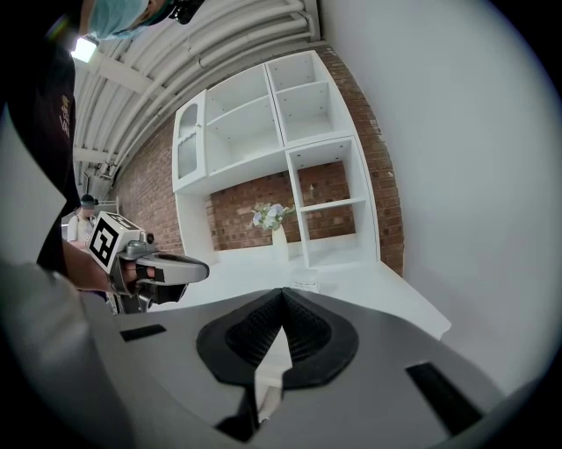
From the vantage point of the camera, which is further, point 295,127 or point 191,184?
point 295,127

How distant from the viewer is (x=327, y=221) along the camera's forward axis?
78.9 centimetres

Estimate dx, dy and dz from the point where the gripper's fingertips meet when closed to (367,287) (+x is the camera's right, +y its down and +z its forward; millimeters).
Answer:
(252, 132, 215)

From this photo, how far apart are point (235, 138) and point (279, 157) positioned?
0.483 metres

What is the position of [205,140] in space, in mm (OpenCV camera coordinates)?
(-421, -452, 598)

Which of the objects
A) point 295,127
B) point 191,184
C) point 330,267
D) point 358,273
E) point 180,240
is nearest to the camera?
point 358,273

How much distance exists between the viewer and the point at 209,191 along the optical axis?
85.3 centimetres

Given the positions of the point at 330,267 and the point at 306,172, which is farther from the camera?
the point at 306,172

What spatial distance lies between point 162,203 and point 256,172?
1.294 m

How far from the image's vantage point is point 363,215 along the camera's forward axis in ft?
1.655

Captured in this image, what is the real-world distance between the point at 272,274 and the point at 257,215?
0.939ft

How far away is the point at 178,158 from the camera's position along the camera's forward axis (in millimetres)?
663

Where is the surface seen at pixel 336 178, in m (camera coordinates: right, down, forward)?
(0.333, -0.273, 0.753)

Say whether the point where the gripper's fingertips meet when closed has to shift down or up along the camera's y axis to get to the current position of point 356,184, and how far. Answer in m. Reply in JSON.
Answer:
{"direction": "up", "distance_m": 0.220}

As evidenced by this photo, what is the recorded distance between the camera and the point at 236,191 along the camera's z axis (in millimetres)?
929

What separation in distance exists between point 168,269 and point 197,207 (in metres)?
0.859

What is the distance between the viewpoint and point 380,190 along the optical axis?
2.279ft

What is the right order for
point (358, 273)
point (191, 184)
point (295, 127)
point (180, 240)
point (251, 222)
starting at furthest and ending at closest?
point (180, 240), point (251, 222), point (295, 127), point (191, 184), point (358, 273)

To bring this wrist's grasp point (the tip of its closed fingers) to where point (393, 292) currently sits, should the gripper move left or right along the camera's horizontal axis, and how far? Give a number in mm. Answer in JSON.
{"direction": "right", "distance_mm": 297}

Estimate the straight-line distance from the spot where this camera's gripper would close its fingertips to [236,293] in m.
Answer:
0.427

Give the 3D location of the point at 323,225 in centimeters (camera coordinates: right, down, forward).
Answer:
(25.6, 1.6, 79.8)

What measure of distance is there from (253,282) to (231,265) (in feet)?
1.186

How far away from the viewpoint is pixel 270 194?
86.6cm

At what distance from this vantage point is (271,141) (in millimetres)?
767

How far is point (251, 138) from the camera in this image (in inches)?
31.40

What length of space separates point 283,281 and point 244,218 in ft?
1.931

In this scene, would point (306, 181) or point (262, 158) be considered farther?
point (306, 181)
